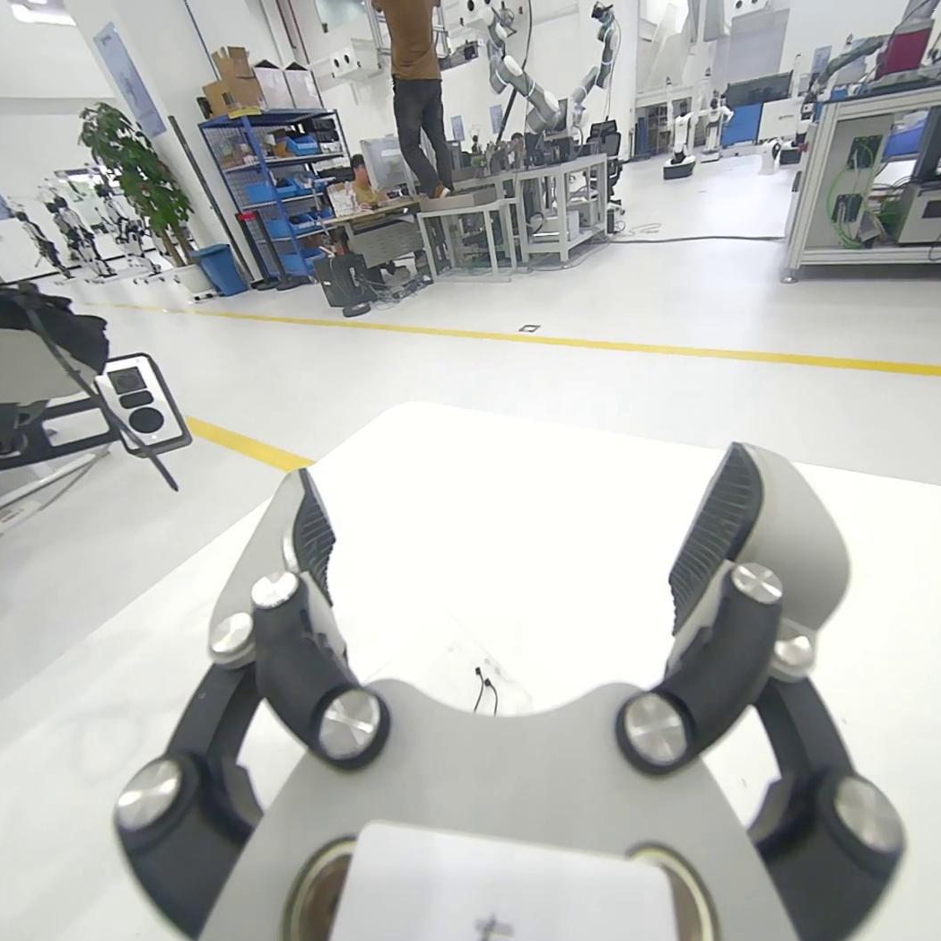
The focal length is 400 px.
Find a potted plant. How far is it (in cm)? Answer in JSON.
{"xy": [118, 146], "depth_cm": 388.2}
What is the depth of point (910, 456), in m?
1.323
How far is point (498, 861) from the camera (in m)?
0.042
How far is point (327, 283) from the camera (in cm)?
366.8
